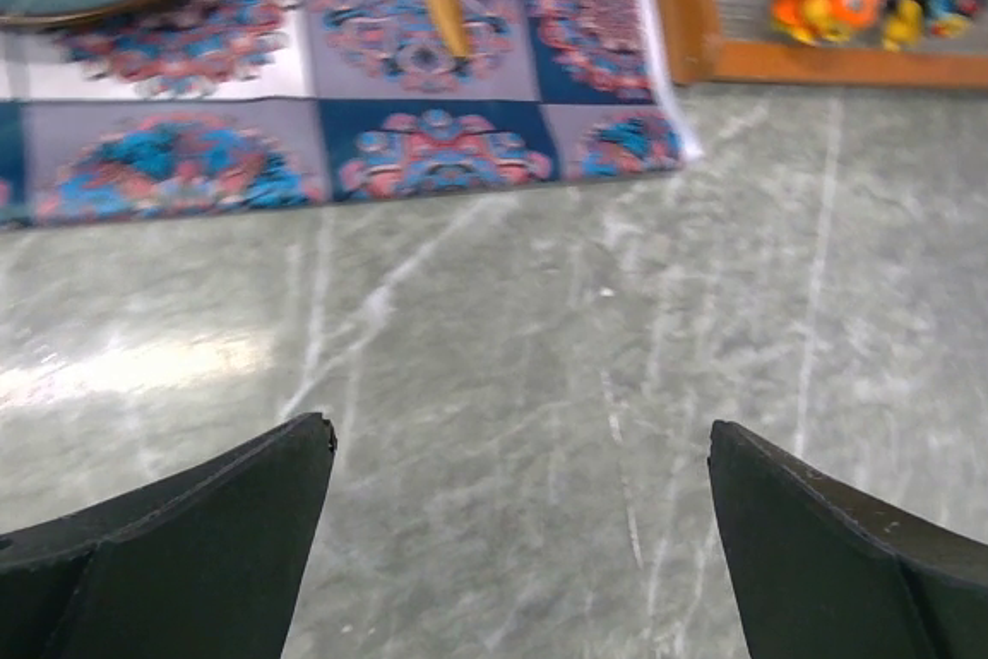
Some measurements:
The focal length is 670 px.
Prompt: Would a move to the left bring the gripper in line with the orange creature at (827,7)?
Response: No.

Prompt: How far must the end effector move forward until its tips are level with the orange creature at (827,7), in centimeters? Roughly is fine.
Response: 29 centimeters.

